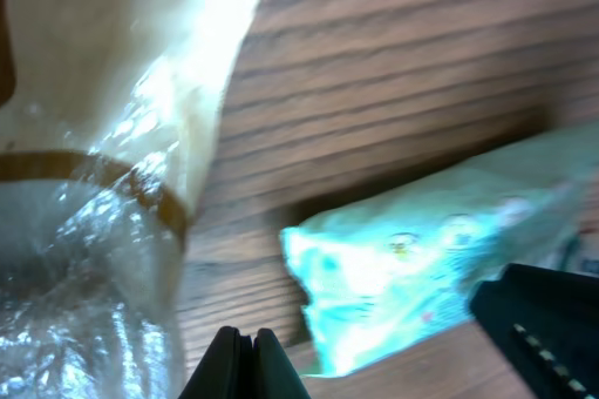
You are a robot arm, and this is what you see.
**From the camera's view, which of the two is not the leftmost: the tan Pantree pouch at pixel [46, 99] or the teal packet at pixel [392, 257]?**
The teal packet

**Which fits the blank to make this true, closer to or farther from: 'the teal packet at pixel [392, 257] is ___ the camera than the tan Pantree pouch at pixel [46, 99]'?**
Farther from

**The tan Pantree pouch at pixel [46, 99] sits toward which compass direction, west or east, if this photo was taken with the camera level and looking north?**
West

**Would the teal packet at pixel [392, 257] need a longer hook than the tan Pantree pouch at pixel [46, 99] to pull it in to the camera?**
Yes

